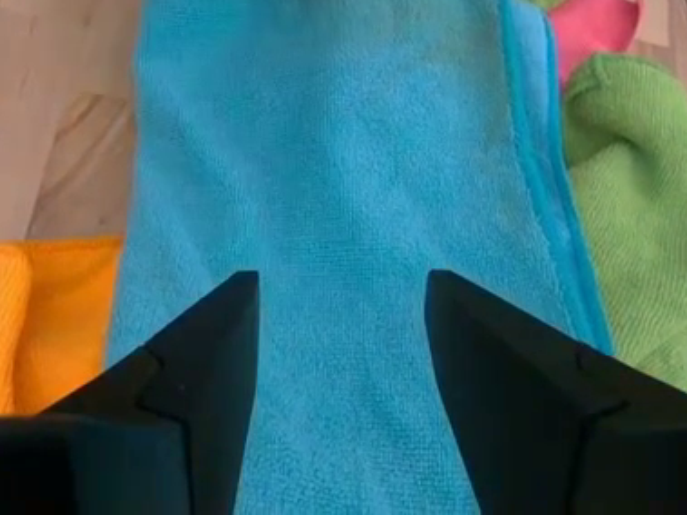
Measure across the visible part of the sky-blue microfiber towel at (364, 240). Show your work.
Actual size ≈ 18.0 cm
Edge pixels: (129, 229), (585, 252)
Size in the image = √((585 − 129)² + (252 − 229)²) = 457 px
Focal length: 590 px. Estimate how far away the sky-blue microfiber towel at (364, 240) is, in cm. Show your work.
Distance = focal length × actual size ÷ size in the image = 590 × 18.0 ÷ 457 = 23.2 cm
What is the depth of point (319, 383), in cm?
21.8
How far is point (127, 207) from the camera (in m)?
0.268
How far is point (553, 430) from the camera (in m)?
0.066
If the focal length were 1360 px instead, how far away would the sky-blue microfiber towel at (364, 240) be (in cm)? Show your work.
Distance = focal length × actual size ÷ size in the image = 1360 × 18.0 ÷ 457 = 53.6 cm
